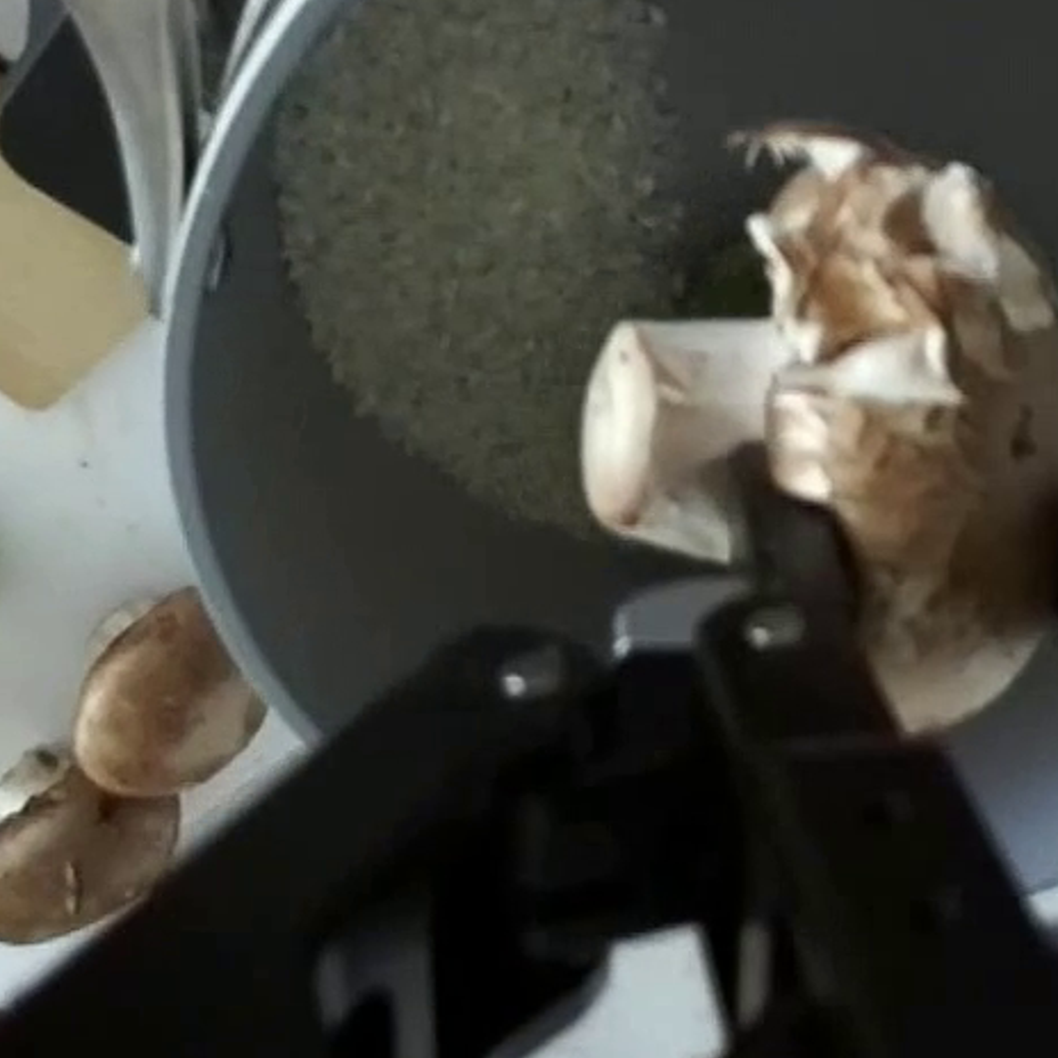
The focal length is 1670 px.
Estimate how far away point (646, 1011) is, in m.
0.551
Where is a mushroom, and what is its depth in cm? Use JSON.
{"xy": [64, 860], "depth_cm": 40.5}
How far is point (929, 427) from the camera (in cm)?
14.1
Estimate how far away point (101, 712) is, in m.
0.386
